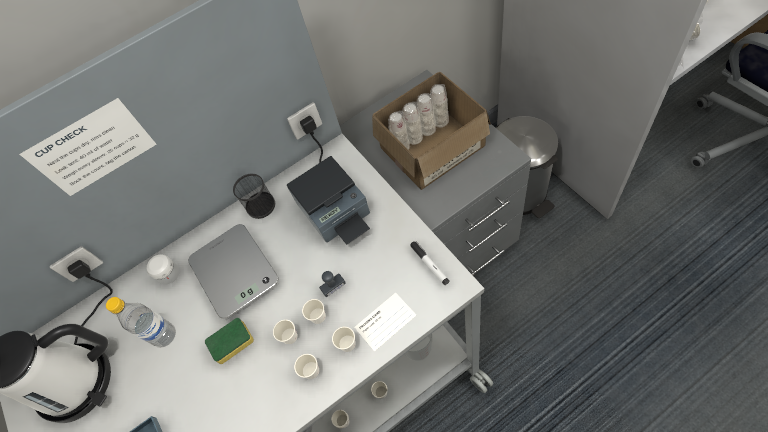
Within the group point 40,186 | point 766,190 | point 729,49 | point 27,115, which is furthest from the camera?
point 729,49

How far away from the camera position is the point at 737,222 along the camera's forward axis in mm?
2101

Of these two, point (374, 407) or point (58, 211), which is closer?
point (58, 211)

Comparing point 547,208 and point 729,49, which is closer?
point 547,208

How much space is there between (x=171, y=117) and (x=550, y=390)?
1.545m

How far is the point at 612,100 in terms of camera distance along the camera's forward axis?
1740 mm

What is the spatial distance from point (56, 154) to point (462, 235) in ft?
3.899

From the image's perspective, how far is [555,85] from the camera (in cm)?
194.9

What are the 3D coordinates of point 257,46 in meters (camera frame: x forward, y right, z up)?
(1.158, -0.279, 0.374)

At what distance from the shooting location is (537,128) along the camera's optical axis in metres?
2.005

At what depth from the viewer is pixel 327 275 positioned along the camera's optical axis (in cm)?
121.9

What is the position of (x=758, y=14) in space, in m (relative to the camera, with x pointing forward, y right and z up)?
(1.652, 1.180, 0.635)

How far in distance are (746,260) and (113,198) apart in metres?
2.186

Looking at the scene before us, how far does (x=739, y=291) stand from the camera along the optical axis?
6.444ft

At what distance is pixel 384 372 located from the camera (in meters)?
1.749

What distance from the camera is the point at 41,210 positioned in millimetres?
1118

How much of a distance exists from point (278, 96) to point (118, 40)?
392 millimetres

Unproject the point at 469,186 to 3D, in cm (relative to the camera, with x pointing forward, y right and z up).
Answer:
(166.5, 27.1, 9.4)

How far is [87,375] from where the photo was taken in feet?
3.902

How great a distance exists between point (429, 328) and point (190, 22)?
81.6 cm

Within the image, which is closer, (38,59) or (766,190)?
(38,59)

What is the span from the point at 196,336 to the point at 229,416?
0.218 metres

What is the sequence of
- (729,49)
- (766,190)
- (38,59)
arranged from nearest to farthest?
(38,59) < (766,190) < (729,49)
